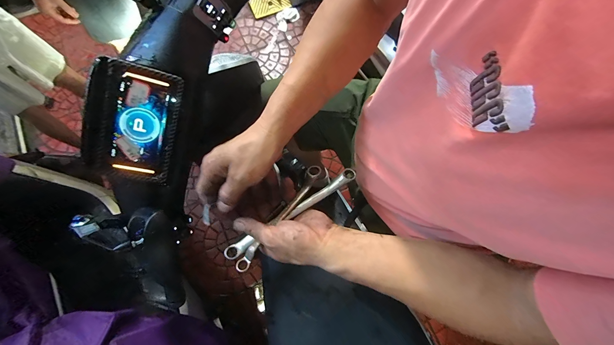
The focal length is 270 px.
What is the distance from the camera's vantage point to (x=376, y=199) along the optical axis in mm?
425

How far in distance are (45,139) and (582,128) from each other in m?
2.052

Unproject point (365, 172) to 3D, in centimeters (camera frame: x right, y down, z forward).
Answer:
(9.6, 0.0, 44.0)

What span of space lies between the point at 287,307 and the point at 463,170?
54.3 cm

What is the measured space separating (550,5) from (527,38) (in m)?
0.017

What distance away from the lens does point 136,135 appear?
1.261 ft

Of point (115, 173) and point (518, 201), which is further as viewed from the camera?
point (115, 173)

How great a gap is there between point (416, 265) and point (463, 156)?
16.4cm

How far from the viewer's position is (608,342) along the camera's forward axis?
21.0cm

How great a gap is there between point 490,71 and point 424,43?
0.228 ft

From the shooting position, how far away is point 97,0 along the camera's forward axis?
82.3cm

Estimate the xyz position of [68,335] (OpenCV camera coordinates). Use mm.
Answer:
(-609, 418, 676)

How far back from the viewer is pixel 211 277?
3.980 feet

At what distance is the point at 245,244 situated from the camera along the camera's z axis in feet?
1.263

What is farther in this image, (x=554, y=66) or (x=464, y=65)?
(x=464, y=65)

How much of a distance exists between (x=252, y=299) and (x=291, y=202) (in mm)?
980

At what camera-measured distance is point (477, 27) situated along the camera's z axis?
7.31 inches

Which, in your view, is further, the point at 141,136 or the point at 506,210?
the point at 141,136

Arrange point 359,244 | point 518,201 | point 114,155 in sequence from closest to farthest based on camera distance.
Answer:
point 518,201
point 359,244
point 114,155

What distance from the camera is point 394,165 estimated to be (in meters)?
0.337

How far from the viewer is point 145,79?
1.212 feet

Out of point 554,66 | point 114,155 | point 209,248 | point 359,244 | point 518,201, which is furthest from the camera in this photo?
point 209,248

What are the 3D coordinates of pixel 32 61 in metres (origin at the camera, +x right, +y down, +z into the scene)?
(-0.992, -0.401, 0.956)
